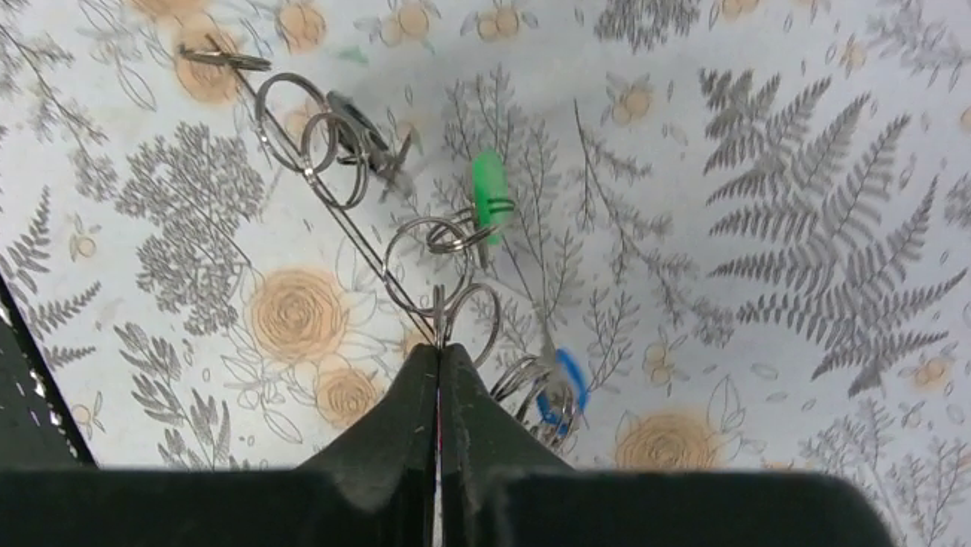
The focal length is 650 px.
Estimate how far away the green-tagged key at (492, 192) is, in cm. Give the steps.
Physical size ≈ 3.1 cm
Edges: (486, 148), (497, 224)
Apparent size = √((497 − 486)² + (224 − 148)²) = 77 px
Depth = focal length × physical size / apparent size = 650 × 3.1 / 77 = 26.2 cm
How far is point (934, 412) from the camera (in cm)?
28.3
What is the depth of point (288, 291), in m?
0.27
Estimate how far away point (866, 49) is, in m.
0.26
